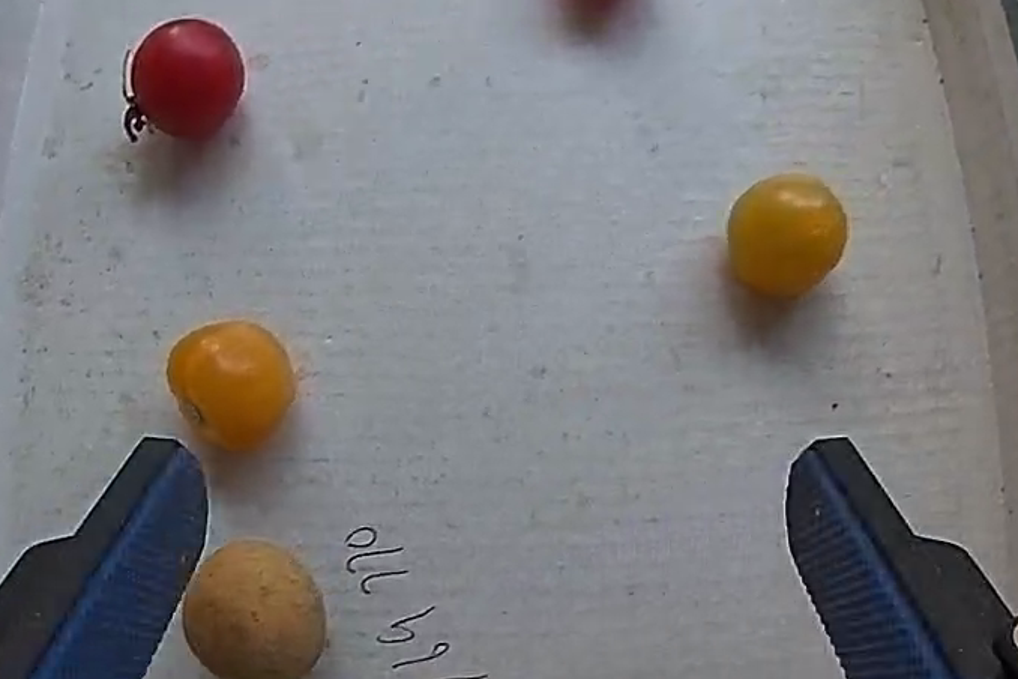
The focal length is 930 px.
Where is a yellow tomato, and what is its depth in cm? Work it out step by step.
Pixel: (233, 380)
Opposite edges: (187, 334), (277, 424)
Apparent size = √((277 - 187)² + (424 - 334)²) = 127 px
Real size ≈ 2.1 cm
Depth = focal length · real size / apparent size = 930 · 2.1 / 127 = 15.4 cm
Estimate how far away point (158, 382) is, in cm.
16.6
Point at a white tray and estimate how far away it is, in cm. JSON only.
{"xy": [467, 190], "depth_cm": 17.6}
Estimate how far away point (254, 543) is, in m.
0.14
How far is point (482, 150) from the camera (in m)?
0.18
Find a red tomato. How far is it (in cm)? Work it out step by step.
Pixel: (183, 68)
Opposite edges: (184, 18), (184, 137)
Apparent size = 137 - 18 = 119 px
Real size ≈ 2.3 cm
Depth = focal length · real size / apparent size = 930 · 2.3 / 119 = 18.0 cm
